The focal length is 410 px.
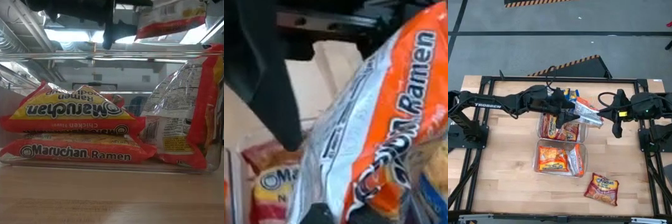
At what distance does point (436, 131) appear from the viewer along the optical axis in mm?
120

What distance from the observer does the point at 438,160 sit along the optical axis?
0.406m

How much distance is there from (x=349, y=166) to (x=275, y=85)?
0.279 feet

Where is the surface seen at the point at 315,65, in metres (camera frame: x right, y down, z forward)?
(-0.034, -0.074, 0.671)

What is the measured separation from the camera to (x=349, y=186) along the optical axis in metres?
0.104

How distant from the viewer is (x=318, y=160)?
0.121 metres

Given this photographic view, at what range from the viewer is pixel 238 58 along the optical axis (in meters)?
0.209

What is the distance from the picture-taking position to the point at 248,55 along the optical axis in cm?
20.3

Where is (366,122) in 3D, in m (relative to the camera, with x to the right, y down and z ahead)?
(0.008, 0.003, 0.121)

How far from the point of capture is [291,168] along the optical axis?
15.95 inches

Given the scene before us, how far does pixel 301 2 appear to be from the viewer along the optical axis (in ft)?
0.758

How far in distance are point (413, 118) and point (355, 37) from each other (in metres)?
0.150

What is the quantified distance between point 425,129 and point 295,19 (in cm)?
13.4

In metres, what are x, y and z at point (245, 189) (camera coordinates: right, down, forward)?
(-0.092, 0.078, 0.404)

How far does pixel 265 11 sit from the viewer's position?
19.3 centimetres
